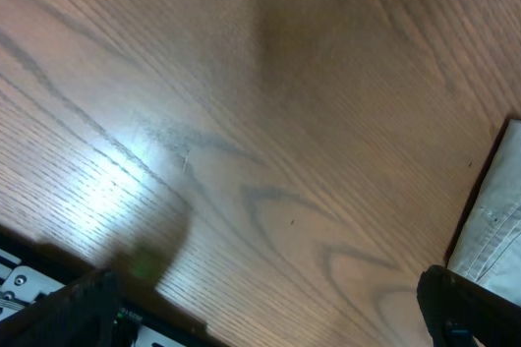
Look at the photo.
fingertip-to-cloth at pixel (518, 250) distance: 38.4 cm
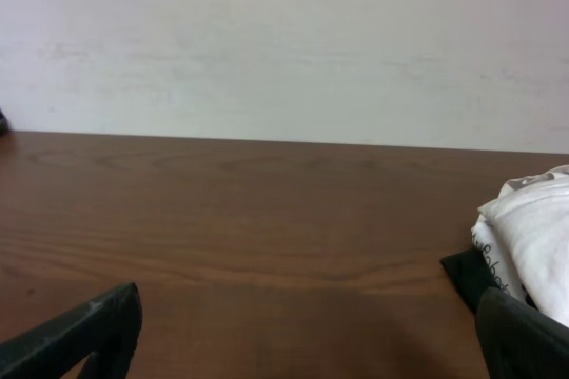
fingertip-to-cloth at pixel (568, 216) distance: 23.6 cm
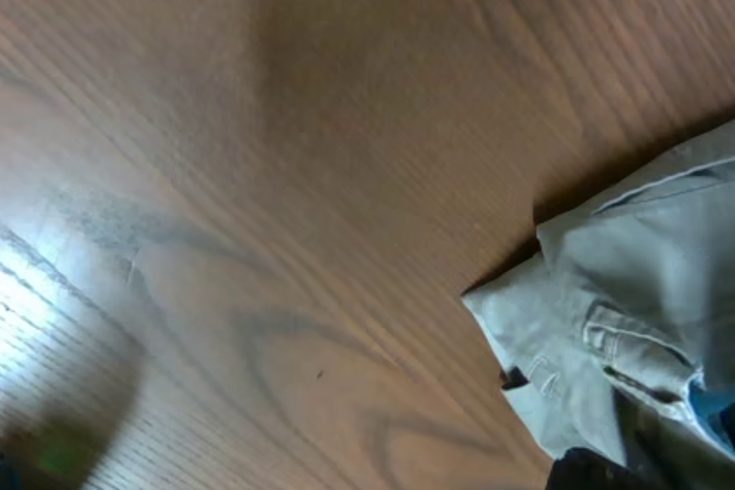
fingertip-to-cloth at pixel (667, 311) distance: 28.5 cm
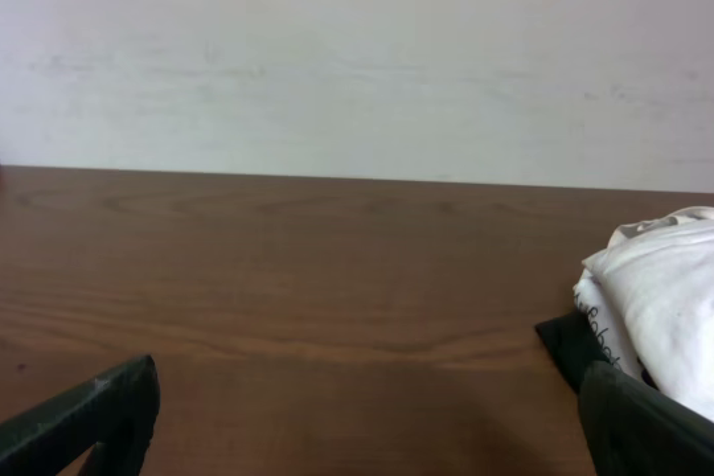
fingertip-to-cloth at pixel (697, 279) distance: 22.9 cm
